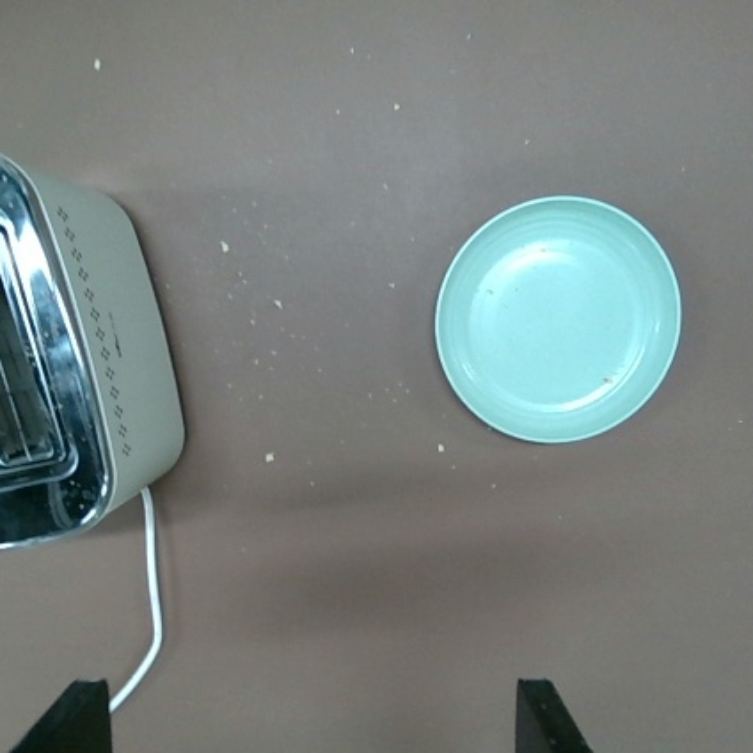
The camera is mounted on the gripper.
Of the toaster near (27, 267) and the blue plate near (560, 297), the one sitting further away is the blue plate.
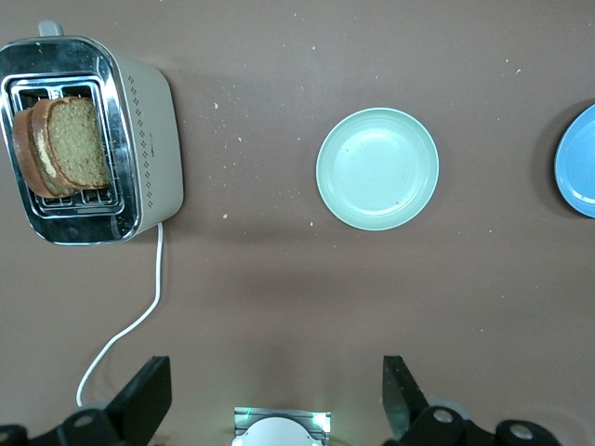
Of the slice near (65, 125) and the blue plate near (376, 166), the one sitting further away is the blue plate.
